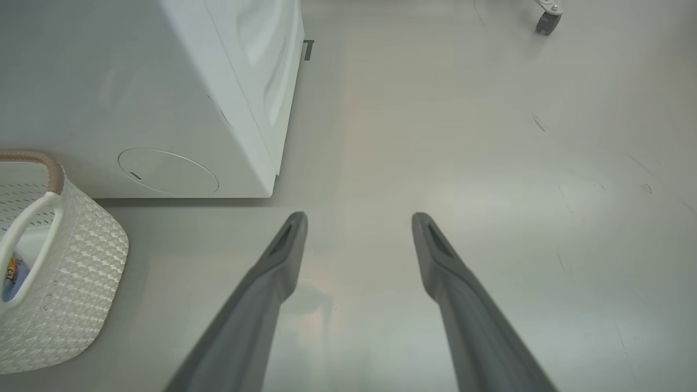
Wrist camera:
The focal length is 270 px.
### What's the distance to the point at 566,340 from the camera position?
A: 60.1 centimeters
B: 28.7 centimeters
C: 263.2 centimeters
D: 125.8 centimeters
B

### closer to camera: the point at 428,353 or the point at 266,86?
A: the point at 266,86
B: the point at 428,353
B

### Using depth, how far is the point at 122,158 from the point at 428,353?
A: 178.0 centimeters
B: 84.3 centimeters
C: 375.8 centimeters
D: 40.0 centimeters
D

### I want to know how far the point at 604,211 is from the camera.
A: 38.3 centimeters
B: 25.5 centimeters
A

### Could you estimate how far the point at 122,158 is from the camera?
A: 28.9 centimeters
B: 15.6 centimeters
A

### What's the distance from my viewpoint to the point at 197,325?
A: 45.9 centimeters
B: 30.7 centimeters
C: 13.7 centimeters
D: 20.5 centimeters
B

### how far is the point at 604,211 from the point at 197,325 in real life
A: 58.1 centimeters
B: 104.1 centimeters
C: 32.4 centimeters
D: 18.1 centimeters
A

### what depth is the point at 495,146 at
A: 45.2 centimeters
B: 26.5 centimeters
A

